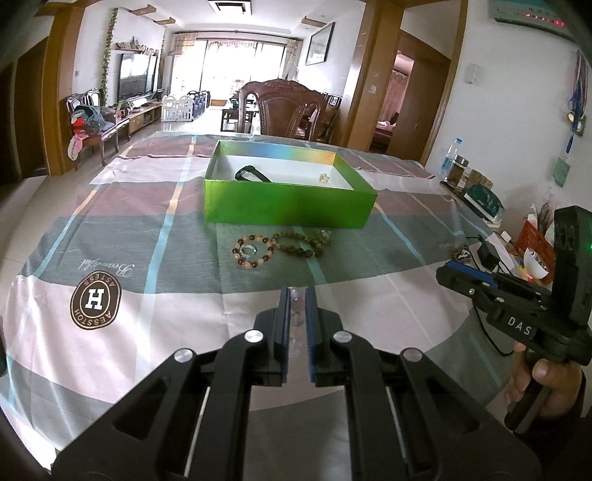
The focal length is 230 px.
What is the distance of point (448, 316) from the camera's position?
26.7 cm

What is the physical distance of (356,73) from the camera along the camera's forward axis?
1909mm

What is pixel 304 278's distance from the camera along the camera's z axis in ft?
0.928

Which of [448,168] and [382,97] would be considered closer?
[448,168]

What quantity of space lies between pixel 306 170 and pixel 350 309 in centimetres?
35.3

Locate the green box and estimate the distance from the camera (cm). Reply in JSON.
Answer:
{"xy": [288, 207], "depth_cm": 34.0}

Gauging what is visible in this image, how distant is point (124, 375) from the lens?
131 millimetres

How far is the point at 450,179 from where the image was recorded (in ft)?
2.872

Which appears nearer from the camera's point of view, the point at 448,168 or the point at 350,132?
the point at 448,168

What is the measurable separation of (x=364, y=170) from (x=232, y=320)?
24.55 inches

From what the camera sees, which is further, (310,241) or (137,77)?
(137,77)

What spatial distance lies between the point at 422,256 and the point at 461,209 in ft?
1.456

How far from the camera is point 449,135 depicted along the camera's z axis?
1006 millimetres

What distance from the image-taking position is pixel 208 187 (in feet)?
0.953

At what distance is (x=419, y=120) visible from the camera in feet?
8.622

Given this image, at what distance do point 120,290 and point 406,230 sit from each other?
0.499 m

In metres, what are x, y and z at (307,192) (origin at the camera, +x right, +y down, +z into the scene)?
(0.016, -0.062, 0.330)

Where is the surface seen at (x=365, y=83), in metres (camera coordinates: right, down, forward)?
(0.710, -1.558, 1.897)
